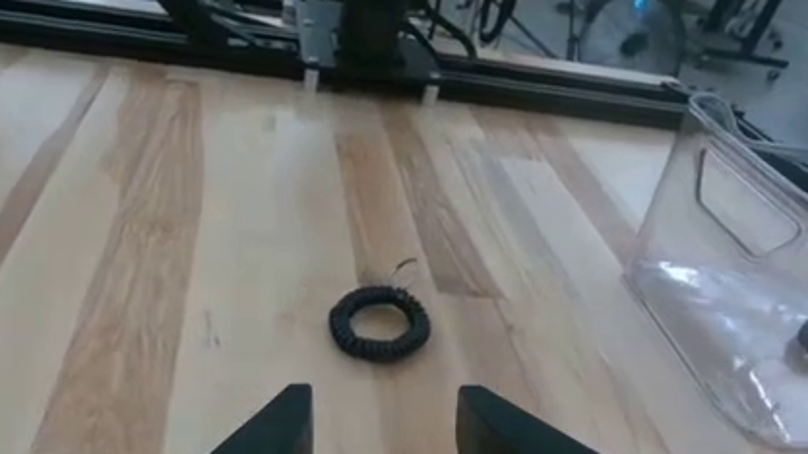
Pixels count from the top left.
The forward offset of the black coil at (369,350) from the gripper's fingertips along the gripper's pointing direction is 0.17 metres.
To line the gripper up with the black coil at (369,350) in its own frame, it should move 0.01 metres to the right and 0.07 metres down.
